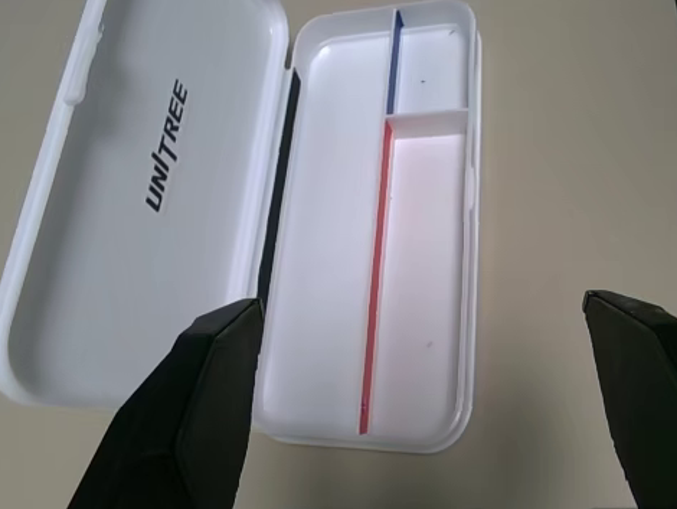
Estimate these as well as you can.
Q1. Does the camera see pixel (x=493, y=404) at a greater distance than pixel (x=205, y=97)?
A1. No.

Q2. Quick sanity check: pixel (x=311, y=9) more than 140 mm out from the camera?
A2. Yes.

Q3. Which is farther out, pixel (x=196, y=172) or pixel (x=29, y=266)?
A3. Pixel (x=196, y=172).

